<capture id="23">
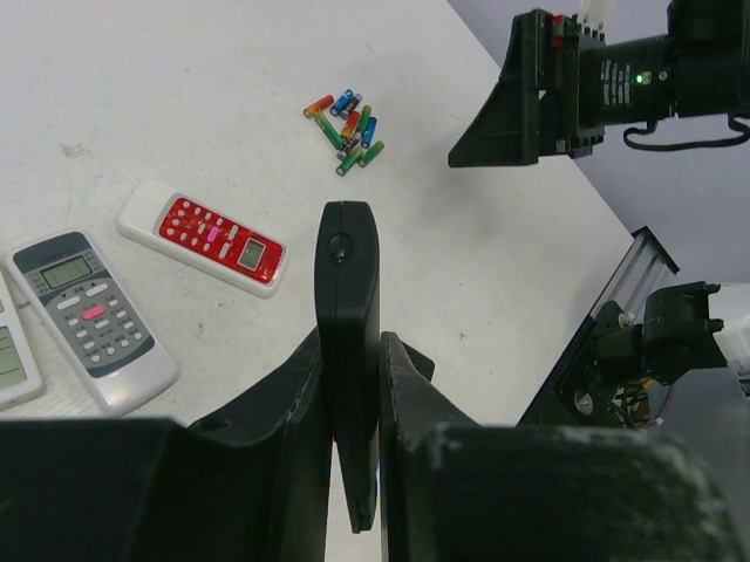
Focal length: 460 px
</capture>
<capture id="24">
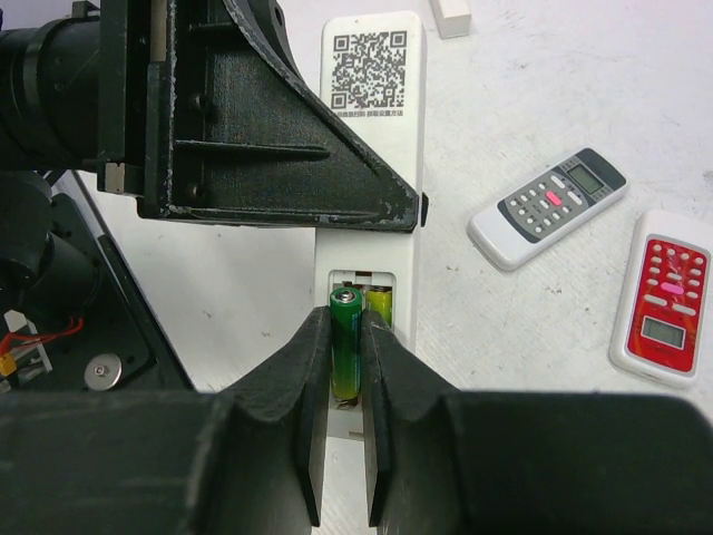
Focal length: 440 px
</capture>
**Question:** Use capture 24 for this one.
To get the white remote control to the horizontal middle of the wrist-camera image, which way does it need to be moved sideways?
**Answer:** Left

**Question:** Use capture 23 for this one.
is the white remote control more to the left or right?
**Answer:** Left

